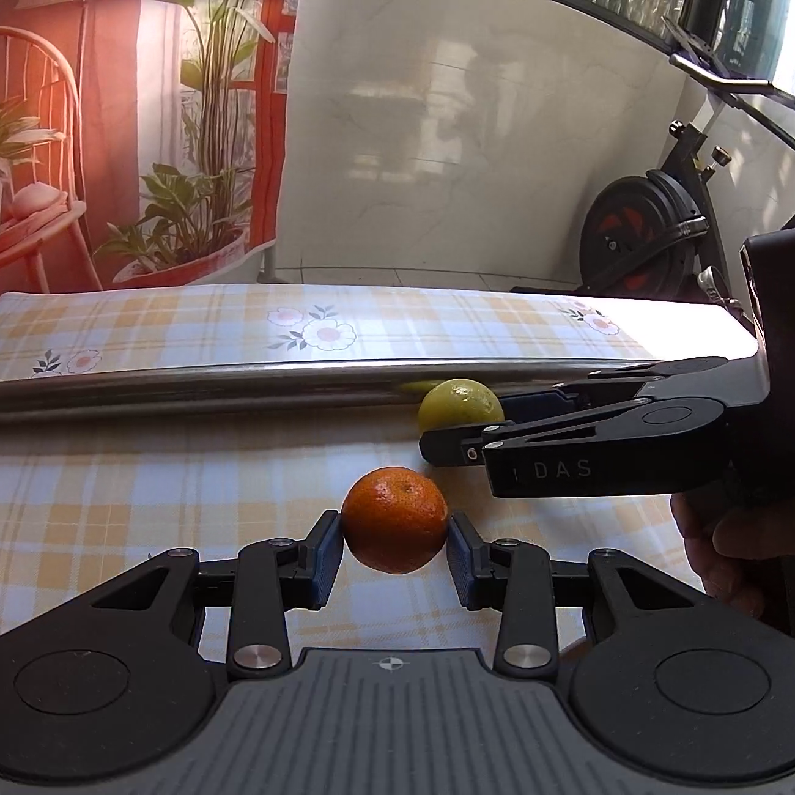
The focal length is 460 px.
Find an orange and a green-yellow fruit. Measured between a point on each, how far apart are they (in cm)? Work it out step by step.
Orange: pixel (395, 514), depth ≈ 13.8 cm
Green-yellow fruit: pixel (460, 401), depth ≈ 23.1 cm
Difference across the image ≈ 5.0 cm
Depth difference = 23.1 − 13.8 = 9.3 cm
Total distance = √(difference across the image² + depth difference²) = √(5.0² + 9.3²) = 10.6 cm
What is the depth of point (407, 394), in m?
0.272
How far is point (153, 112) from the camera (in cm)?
58.3
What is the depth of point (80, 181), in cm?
54.5
